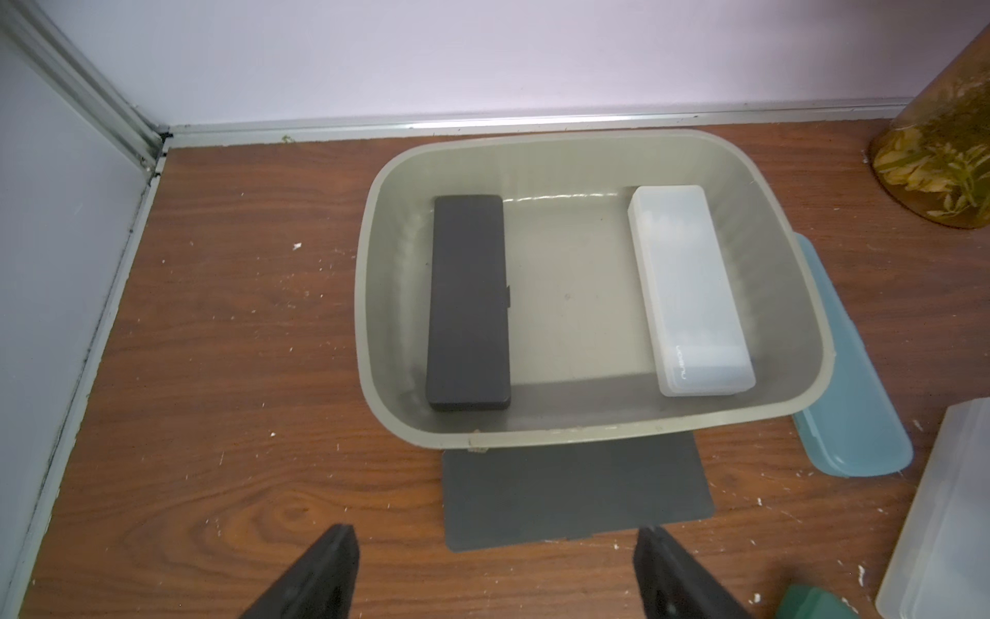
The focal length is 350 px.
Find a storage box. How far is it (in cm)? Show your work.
Pixel: (586, 392)
Edges: (355, 303), (807, 268)
Size in pixels = √((807 - 355)² + (303 - 268)²) = 453 px
Physical size ≈ 36.2 cm
Depth = focal length × physical size / size in pixels = 350 × 36.2 / 453 = 28.0 cm
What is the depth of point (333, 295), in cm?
34.0
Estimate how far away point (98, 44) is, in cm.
35.7
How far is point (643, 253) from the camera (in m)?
0.32
